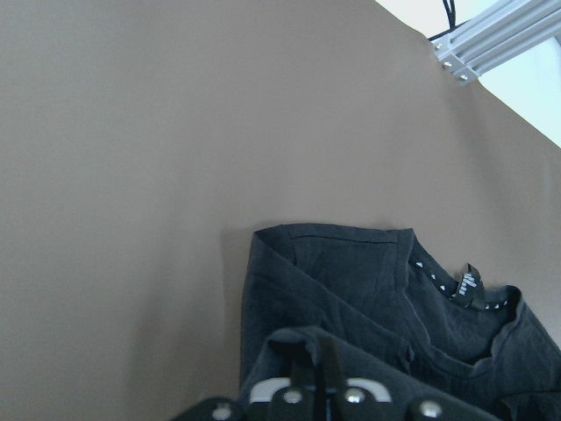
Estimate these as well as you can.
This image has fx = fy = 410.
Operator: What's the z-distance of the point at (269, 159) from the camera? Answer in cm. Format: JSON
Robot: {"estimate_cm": 34}
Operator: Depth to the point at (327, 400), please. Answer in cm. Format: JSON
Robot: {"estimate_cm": 11}
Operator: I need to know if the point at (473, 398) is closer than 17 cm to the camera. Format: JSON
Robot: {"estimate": false}
